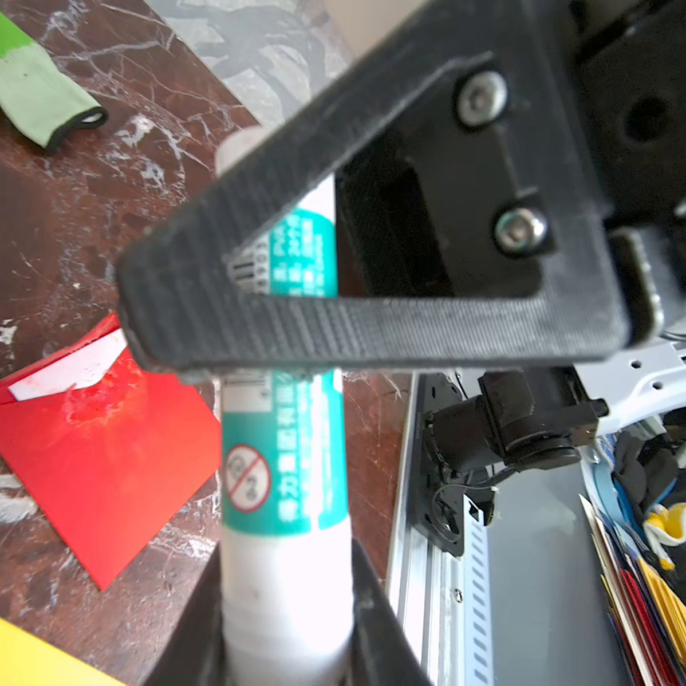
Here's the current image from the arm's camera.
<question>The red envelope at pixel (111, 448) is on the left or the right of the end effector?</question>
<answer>left</answer>
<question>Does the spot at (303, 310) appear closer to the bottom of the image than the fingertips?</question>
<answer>no</answer>
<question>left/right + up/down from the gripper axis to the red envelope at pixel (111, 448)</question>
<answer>left by 4.0 inches / down by 2.5 inches</answer>
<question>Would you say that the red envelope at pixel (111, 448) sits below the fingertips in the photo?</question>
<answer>no</answer>
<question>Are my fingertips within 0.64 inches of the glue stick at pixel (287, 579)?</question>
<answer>no</answer>
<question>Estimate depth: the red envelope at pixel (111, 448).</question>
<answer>approx. 8.7 inches</answer>
